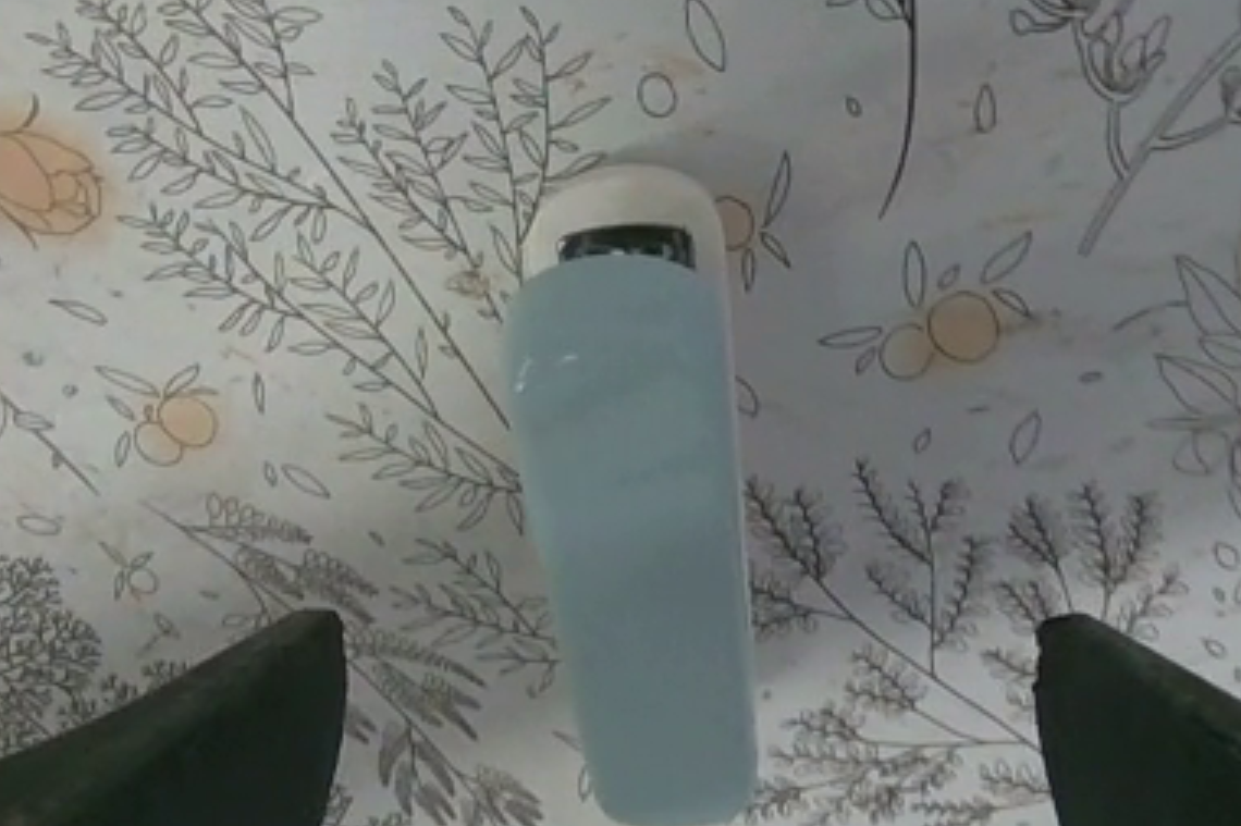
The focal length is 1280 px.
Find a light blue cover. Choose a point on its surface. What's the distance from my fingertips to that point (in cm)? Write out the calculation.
Where the fingertips would meet: at (688, 638), depth ~ 14.9 cm
Light blue cover: at (622, 390), depth ~ 16.1 cm
Forward = object depth - fingertip depth = 16.1 - 14.9 = 1.2 cm
Right of the fingertips ~ -0.8 cm
Down from the fingertips ~ -3.0 cm
Straight-line distance = sqrt(forward**2 + right**2 + down**2) = sqrt(1.2**2 + (-0.8)**2 + (-3.0)**2) = 3.3 cm
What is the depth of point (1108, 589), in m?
0.235
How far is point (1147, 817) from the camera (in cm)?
11.1
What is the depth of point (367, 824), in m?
0.266
